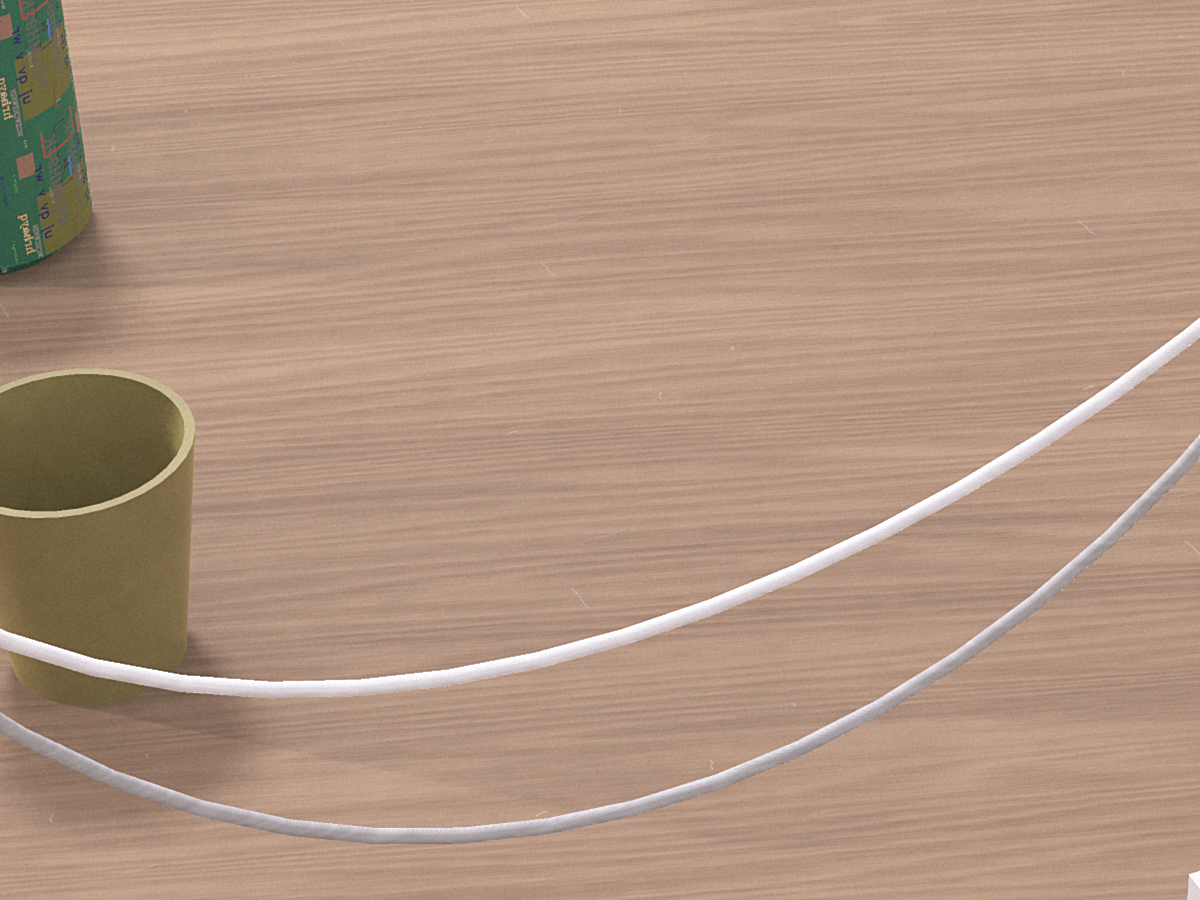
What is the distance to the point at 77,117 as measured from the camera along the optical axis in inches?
49.99

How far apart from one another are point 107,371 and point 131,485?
0.037 metres

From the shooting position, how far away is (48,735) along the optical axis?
1.059 m

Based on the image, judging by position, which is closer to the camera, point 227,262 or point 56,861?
point 56,861

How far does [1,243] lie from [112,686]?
248 mm

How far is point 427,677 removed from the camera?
77.8 cm

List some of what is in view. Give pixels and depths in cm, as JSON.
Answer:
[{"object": "cup", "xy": [100, 552], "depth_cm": 102.8}]

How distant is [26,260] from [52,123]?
51 millimetres

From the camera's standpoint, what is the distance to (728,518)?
1.130 metres

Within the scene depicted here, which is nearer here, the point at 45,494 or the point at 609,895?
the point at 609,895

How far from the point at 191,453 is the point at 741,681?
0.176m

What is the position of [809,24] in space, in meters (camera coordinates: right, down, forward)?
(0.082, -0.166, 1.392)

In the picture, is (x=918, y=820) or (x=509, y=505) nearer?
(x=918, y=820)

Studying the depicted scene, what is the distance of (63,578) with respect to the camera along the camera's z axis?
40.63 inches

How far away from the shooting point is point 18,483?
1.082 metres

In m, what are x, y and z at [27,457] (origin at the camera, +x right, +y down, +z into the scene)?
(-0.173, 0.002, 1.081)

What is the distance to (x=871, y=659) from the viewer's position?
1.069 metres

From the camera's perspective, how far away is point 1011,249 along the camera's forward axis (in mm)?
1252
